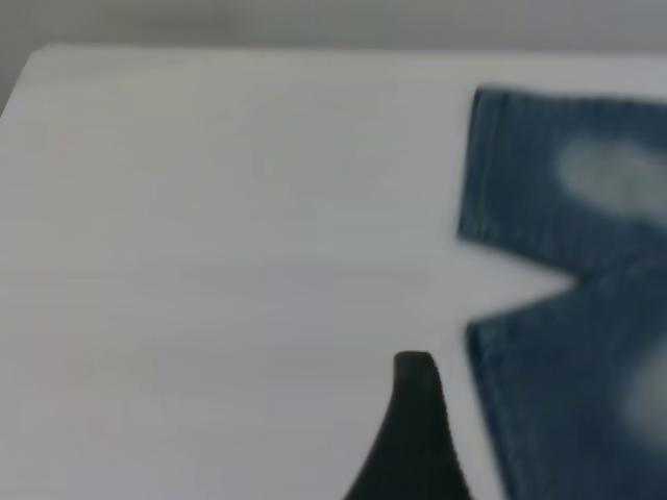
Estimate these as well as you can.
leg hem visible?
yep
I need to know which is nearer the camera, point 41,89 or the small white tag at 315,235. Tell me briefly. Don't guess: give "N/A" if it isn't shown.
N/A
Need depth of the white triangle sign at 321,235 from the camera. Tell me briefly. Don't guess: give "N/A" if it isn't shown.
N/A
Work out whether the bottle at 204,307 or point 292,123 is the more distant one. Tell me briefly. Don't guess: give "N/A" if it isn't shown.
N/A
